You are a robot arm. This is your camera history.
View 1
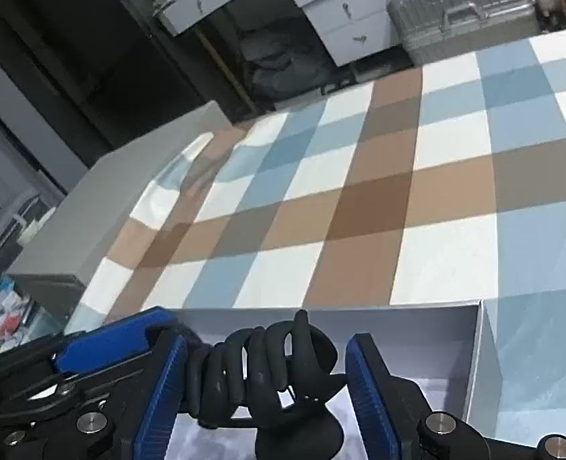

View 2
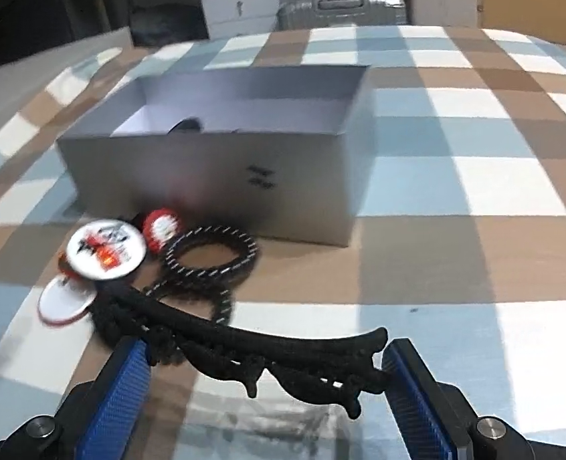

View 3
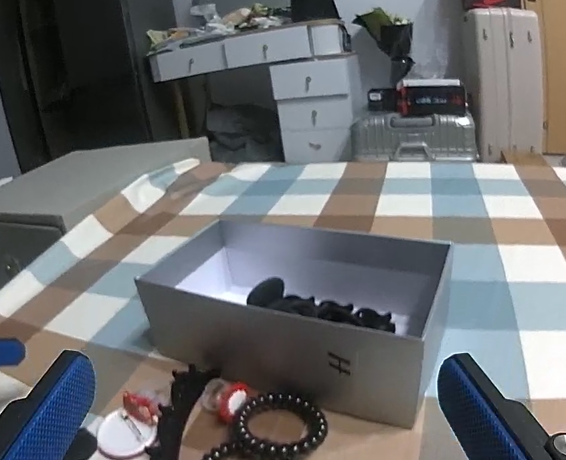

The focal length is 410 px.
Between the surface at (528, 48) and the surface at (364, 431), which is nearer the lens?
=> surface at (364, 431)
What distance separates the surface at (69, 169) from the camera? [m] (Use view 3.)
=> 0.72
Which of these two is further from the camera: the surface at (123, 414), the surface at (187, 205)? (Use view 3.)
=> surface at (187, 205)
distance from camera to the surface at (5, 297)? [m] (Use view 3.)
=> 0.36
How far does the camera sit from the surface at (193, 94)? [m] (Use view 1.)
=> 1.94
